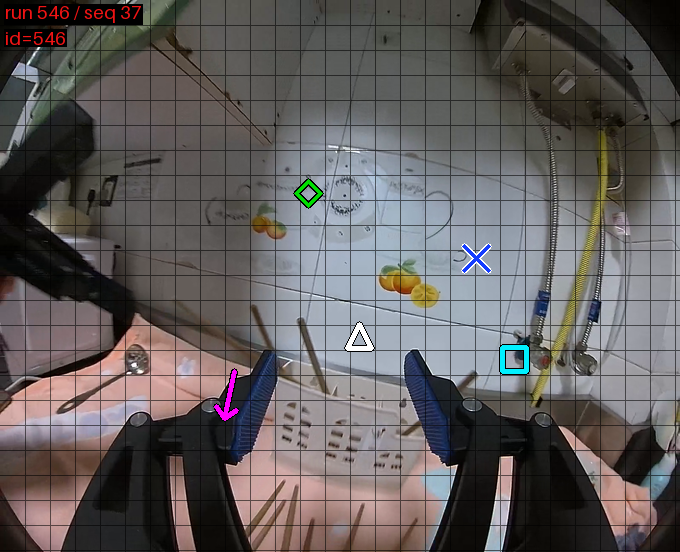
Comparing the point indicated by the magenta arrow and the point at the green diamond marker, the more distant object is the point at the green diamond marker.
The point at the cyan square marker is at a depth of 14.8 inches.
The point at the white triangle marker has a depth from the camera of 16.2 inches.
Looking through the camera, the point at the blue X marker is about 14.7 inches away.
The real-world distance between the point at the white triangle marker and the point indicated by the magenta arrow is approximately 13.9 inches.
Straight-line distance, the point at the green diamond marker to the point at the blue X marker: 11.4 inches.
